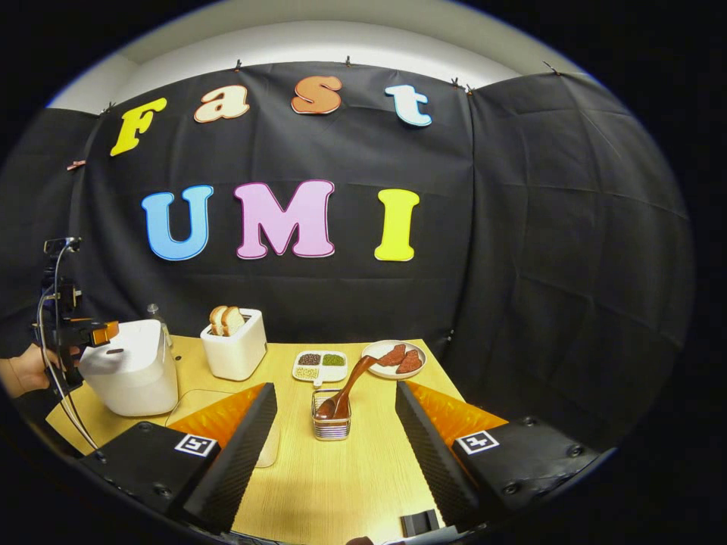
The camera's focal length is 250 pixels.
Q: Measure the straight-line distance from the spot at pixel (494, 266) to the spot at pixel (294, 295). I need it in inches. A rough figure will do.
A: 31 inches.
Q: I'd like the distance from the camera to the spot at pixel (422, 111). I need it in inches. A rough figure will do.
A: 33 inches.
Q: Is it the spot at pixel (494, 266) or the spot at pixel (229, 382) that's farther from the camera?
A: The spot at pixel (494, 266).
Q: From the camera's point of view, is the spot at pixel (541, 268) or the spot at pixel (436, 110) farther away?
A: The spot at pixel (436, 110).
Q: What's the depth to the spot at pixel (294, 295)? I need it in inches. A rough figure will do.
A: 35 inches.
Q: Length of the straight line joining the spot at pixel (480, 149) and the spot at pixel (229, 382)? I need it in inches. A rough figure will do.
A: 54 inches.
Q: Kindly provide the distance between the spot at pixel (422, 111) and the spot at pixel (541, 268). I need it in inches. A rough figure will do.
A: 34 inches.
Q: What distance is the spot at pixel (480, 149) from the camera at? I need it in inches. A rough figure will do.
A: 34 inches.
